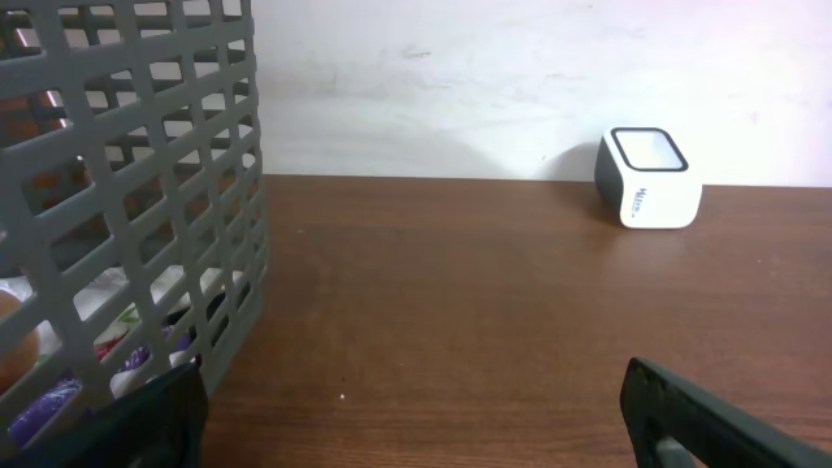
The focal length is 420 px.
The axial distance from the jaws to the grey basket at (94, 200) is 0.073m.
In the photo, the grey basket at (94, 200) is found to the left of the gripper.
